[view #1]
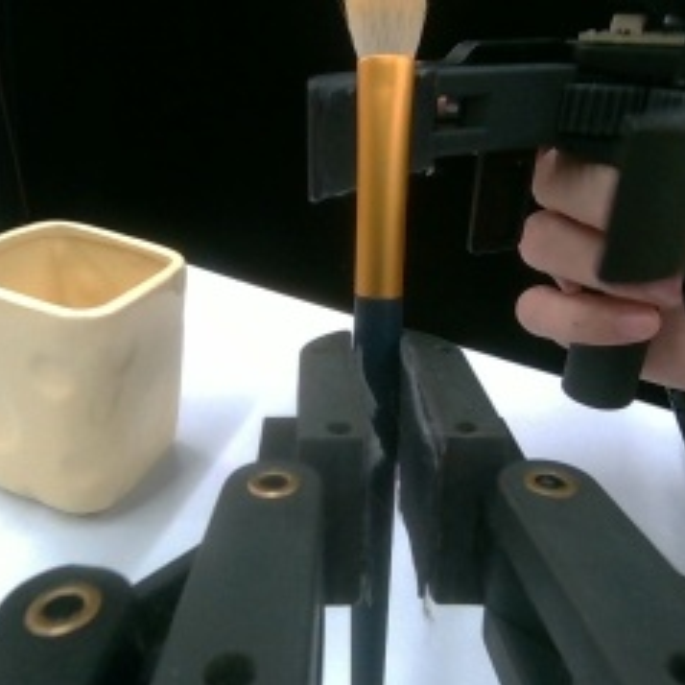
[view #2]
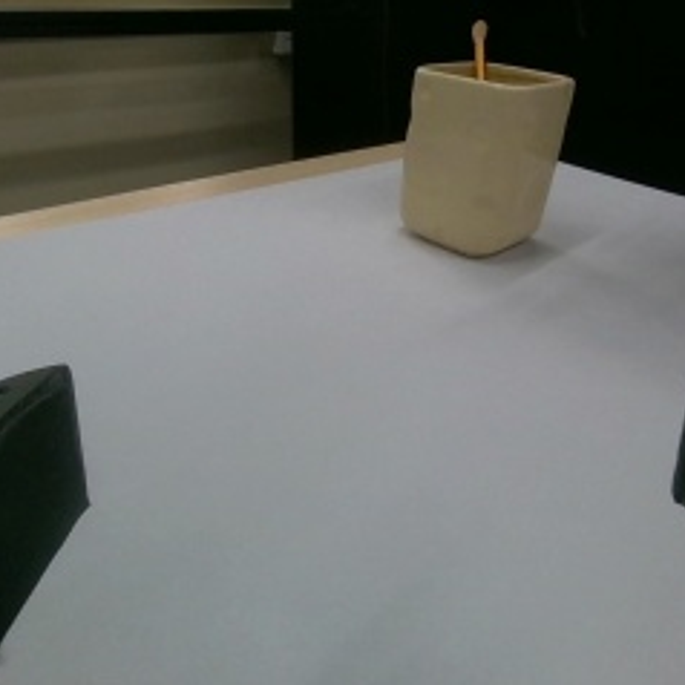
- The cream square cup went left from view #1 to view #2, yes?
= no
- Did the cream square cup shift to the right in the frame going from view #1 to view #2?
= yes
